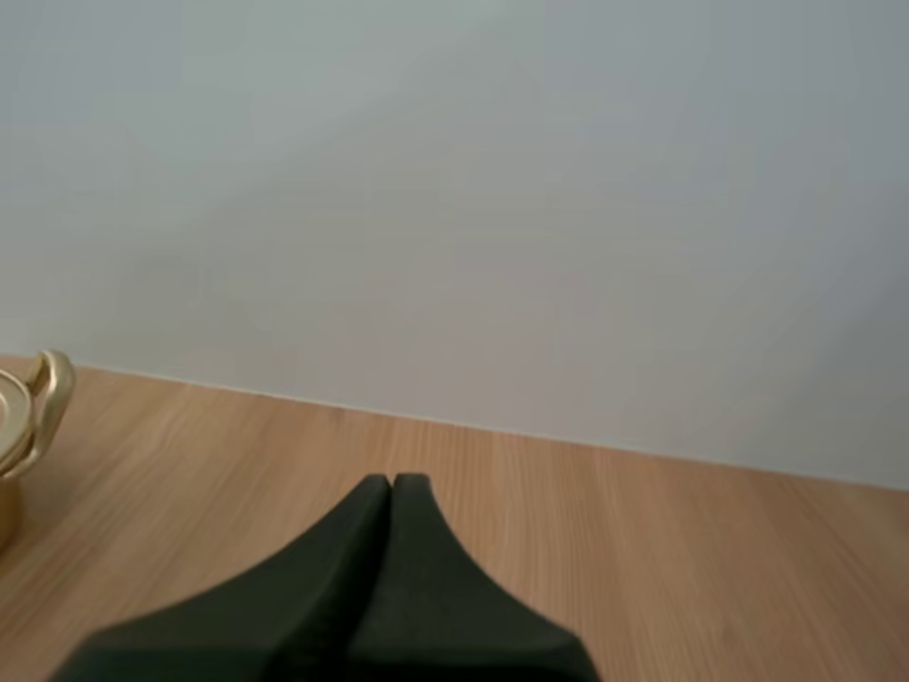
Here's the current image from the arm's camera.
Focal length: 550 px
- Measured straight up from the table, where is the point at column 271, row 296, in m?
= 0.091
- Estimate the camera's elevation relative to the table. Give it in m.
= 0.270
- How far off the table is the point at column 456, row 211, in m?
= 0.177
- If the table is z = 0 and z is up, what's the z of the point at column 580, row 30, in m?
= 0.297
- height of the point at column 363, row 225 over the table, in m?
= 0.158
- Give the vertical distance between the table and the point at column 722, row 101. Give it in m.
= 0.270
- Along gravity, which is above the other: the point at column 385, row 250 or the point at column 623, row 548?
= point at column 385, row 250
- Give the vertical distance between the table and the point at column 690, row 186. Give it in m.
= 0.217
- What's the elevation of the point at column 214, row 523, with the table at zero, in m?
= 0.000
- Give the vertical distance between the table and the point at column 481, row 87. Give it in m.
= 0.258
